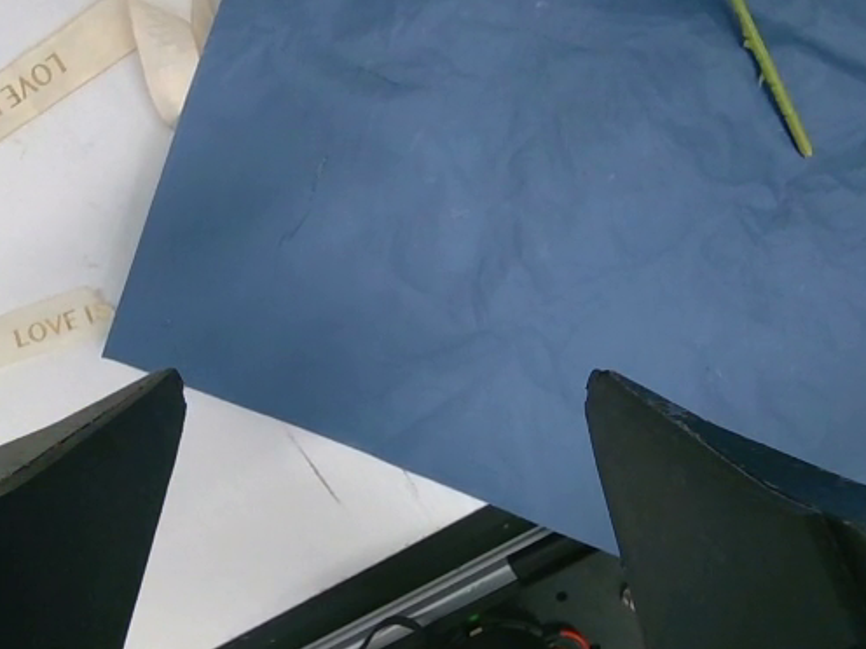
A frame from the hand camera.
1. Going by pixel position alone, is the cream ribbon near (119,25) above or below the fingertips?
The cream ribbon near (119,25) appears above the fingertips in the picture.
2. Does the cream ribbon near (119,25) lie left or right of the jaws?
Left, as far as I can tell.
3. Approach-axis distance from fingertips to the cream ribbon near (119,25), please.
Roughly 21.7 centimetres ahead of the tips.
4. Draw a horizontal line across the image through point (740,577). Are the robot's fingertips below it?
No.
